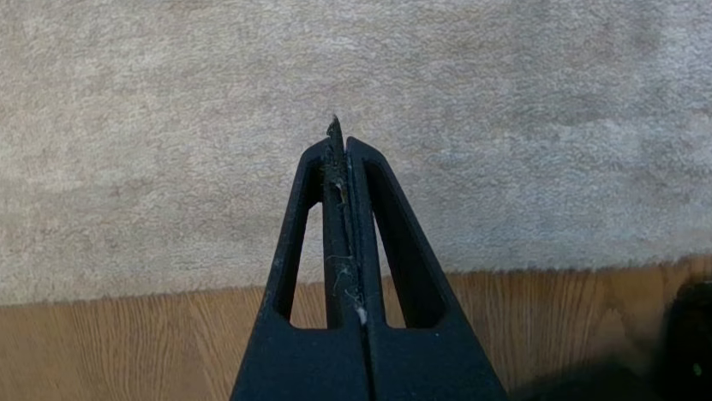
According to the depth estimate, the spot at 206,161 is 18.1 inches from the camera.
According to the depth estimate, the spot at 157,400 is 22.7 inches from the camera.
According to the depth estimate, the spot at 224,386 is 22.4 inches from the camera.
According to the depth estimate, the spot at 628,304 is 21.7 inches from the camera.
